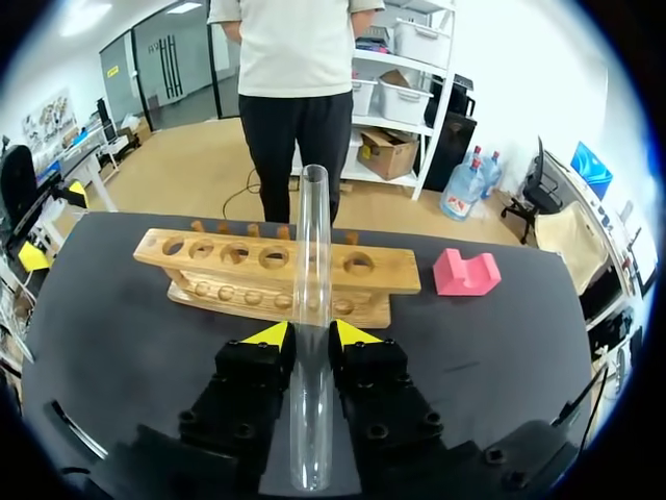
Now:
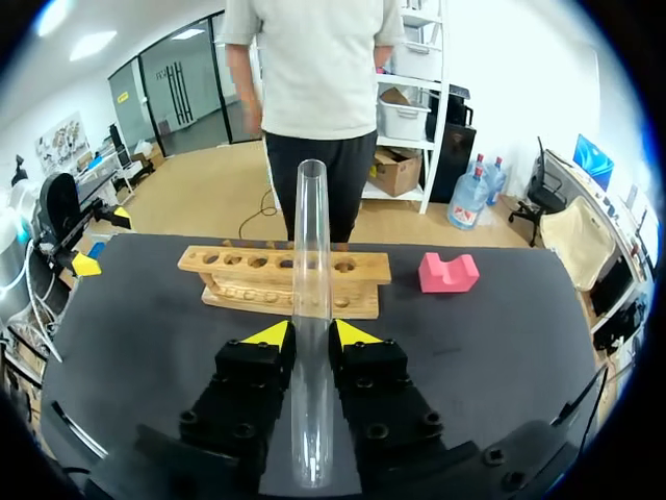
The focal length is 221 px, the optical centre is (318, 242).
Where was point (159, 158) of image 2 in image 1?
[146, 133]
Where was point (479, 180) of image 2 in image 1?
[475, 172]
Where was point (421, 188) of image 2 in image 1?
[416, 173]
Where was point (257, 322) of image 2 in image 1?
[236, 325]
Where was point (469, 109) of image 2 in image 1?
[471, 100]
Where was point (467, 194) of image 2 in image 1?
[463, 184]
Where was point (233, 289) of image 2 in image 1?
[206, 284]
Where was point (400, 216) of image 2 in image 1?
[391, 200]
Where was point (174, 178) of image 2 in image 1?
[159, 153]
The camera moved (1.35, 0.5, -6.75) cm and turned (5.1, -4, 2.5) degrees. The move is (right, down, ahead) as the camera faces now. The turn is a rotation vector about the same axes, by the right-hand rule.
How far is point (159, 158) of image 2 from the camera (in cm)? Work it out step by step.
In image 1: (146, 133)
Lens distortion: too large to triangulate
Estimated depth ≈ 286.2 cm
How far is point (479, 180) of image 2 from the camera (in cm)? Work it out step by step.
In image 1: (475, 172)
Lens distortion: too large to triangulate
Estimated depth ≈ 119.8 cm
